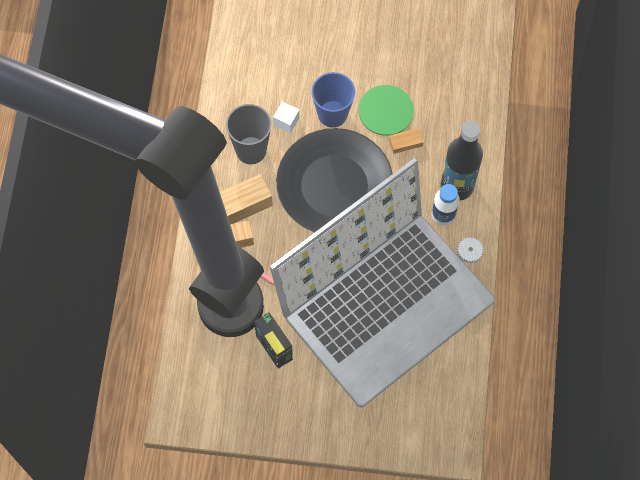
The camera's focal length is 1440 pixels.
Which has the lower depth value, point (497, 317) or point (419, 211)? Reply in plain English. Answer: Point (419, 211) is closer to the camera.
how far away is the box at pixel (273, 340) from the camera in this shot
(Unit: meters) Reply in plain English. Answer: Around 2.35 m.
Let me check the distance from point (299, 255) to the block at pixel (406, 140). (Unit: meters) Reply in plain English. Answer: Around 0.37 m, point to point.
